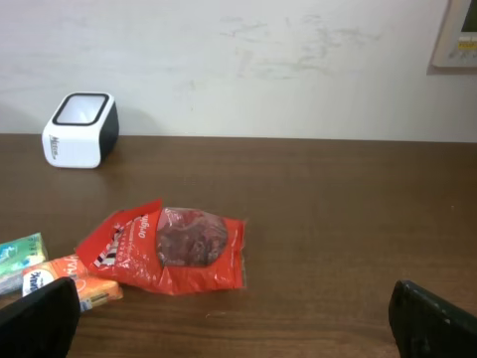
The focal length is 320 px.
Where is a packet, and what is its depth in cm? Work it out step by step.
Location: (97, 289)
Endpoints: (26, 269), (123, 295)
Apparent size = √((123 − 26)² + (295 − 269)²) = 100 px
Physical size ≈ 8.9 cm
Depth = focal length × physical size / apparent size = 320 × 8.9 / 100 = 28.5 cm
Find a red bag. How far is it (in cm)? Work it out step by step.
Location: (166, 250)
Endpoints: (94, 230), (242, 267)
Apparent size = √((242 − 94)² + (267 − 230)²) = 153 px
Physical size ≈ 14.1 cm
Depth = focal length × physical size / apparent size = 320 × 14.1 / 153 = 29.5 cm
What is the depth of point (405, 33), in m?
0.532
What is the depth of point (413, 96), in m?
0.587
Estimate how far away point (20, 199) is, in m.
0.436
